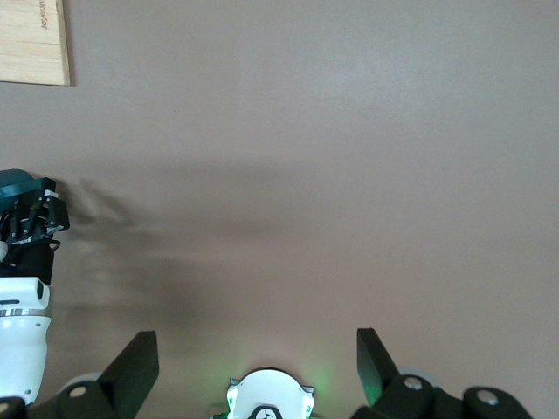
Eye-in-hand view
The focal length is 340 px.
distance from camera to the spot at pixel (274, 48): 547 mm.
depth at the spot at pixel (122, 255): 665 mm.
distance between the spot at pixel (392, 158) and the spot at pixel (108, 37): 521 mm.
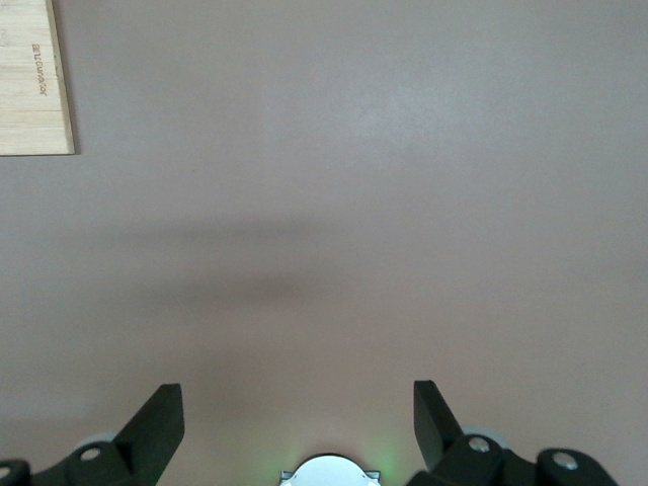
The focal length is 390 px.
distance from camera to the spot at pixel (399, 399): 683 mm.
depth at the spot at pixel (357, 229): 623 mm.
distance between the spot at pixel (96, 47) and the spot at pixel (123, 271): 346 mm.
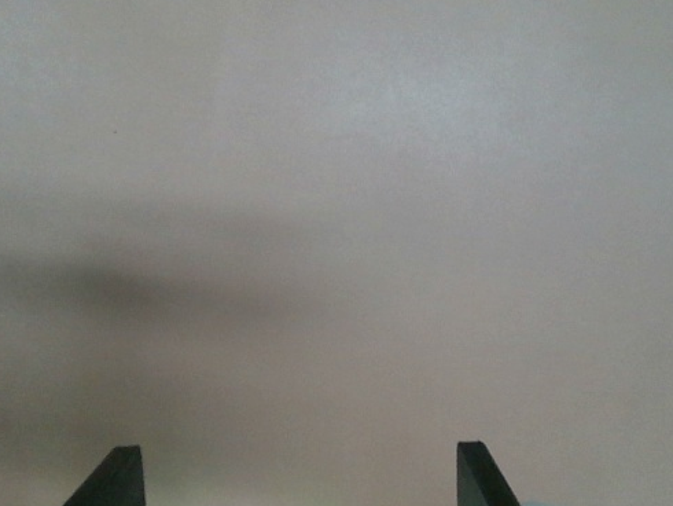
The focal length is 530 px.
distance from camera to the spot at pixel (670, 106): 625 mm.
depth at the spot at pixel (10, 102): 609 mm.
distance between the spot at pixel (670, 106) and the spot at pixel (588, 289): 237 mm.
